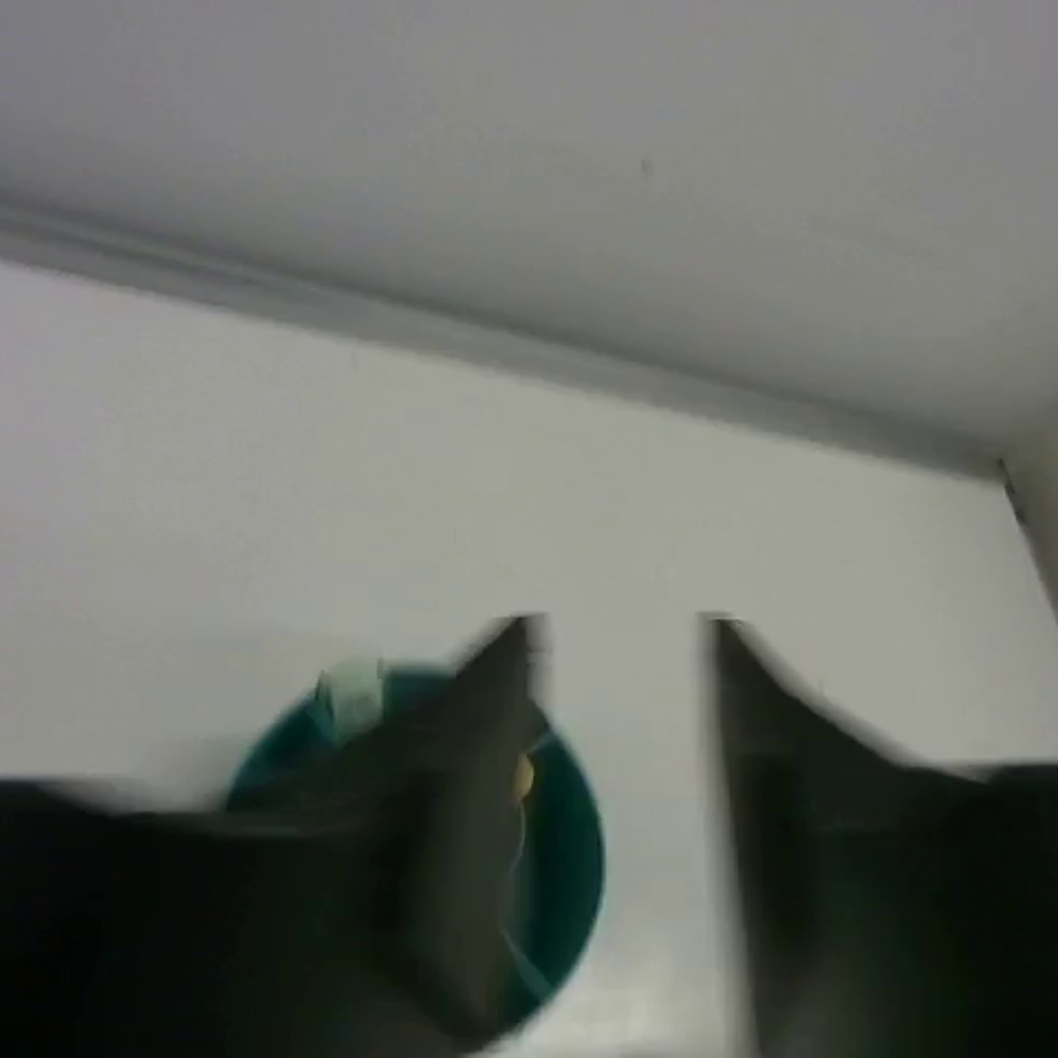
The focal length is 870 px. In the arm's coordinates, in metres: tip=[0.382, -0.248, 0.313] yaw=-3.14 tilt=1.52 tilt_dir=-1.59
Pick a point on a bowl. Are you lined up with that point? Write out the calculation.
Bowl: at (558, 856)
Where the gripper would land if lowered vertically: (308, 954)
Offset right in the picture ≈ 0.083 m
Offset up in the picture ≈ 0.034 m
Picture right, in the arm's axes = (cos(yaw), sin(yaw)) = (cos(-3.14), sin(-3.14)) = (-1.000, -0.002)
Picture up, in the arm's axes = (-sin(yaw), cos(yaw)) = (0.002, -1.000)
Move = offset right × picture right + offset up × picture up = 0.083 × (-1.000, -0.002) + 0.034 × (0.002, -1.000) = (-0.083, -0.034) m
New position = tip + move = (0.382, -0.248) + (-0.083, -0.034) = (0.299, -0.282) m
Distance to move = √((-0.083)² + (-0.034)²) = 0.090 m
Lined up (within 0.02 m)? 0.090 ≥ 0.02, so no
